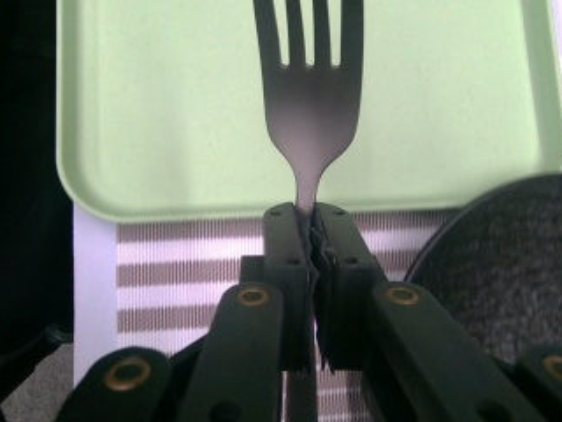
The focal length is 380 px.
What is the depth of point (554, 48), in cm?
21.1
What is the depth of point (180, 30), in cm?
20.9
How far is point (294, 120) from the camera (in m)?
0.104
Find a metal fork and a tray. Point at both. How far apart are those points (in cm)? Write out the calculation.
Metal fork: pixel (309, 92), depth ≈ 10.4 cm
Tray: pixel (171, 157), depth ≈ 20.1 cm
Offset across the image ≈ 6.3 cm
Depth offset = 20.1 - 10.4 = 9.7 cm
Distance = √(offset across the image² + depth offset²) = √(6.3² + 9.7²) = 11.6 cm
